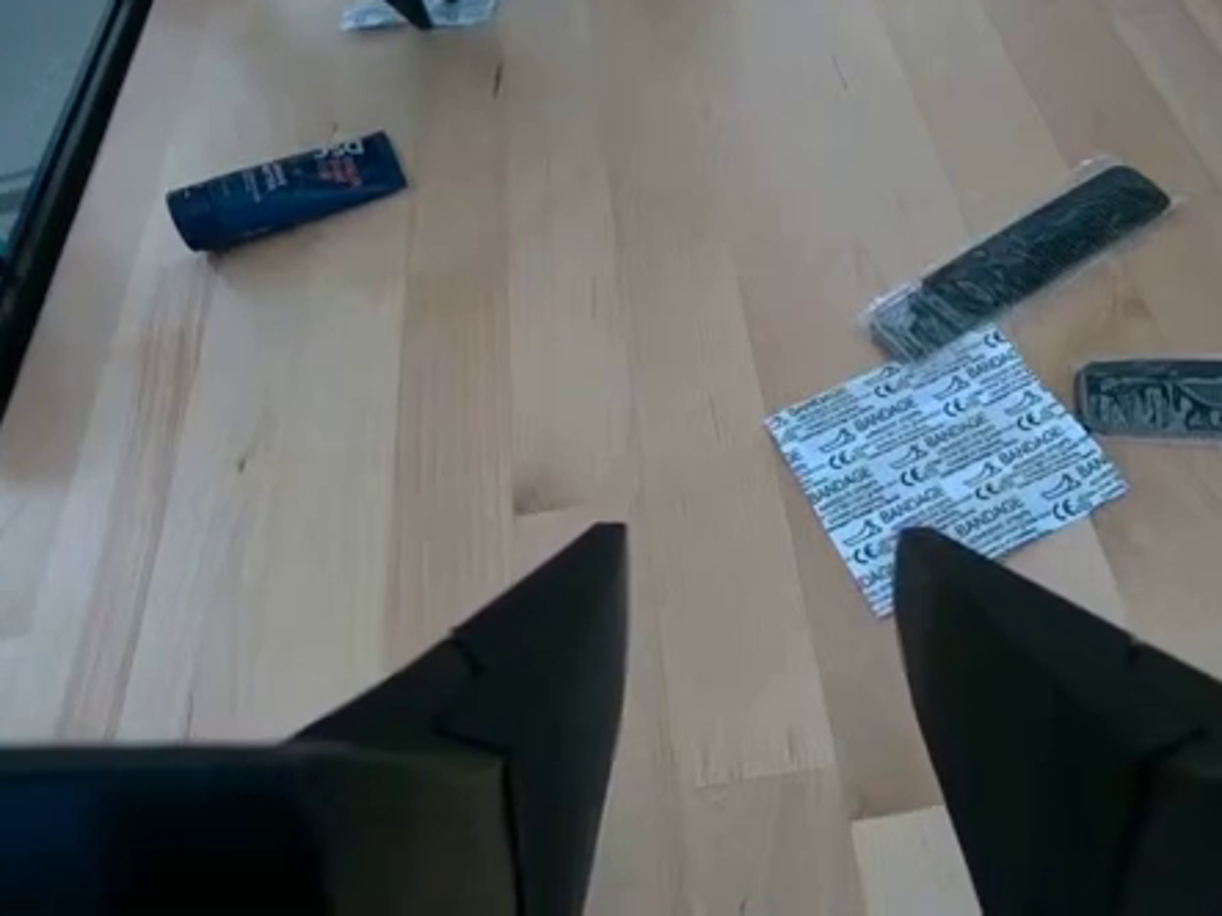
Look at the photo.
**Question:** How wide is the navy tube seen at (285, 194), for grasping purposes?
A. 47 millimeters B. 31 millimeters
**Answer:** B

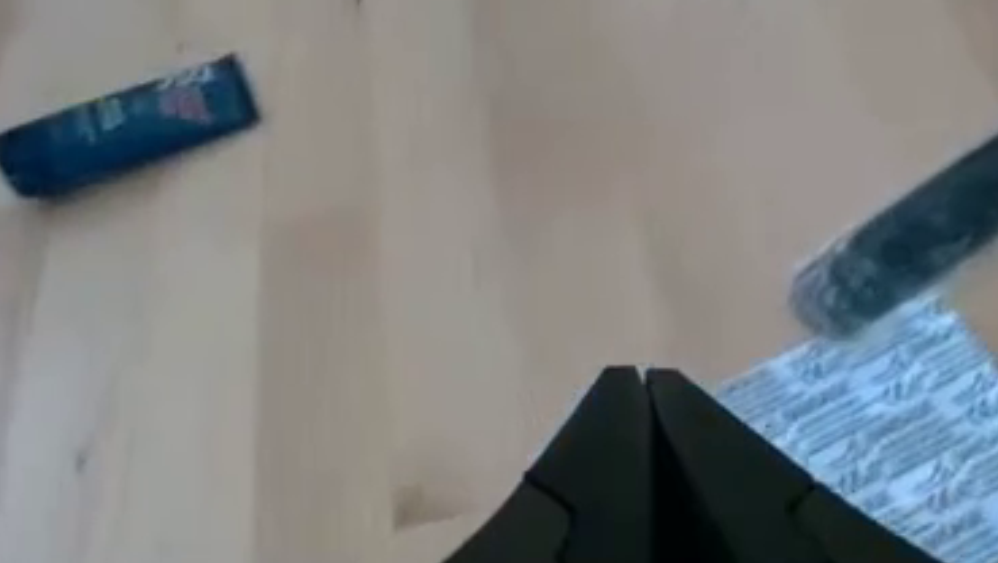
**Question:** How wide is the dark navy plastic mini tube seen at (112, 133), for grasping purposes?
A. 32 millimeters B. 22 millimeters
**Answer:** A

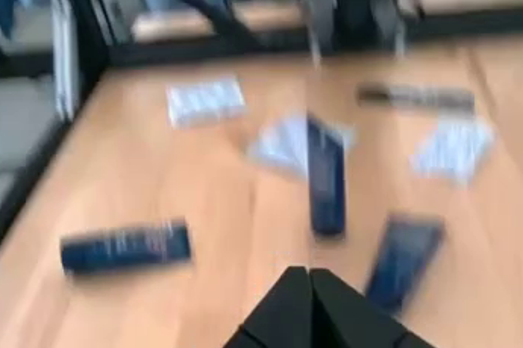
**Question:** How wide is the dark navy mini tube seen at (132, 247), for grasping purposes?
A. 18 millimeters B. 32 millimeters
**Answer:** B

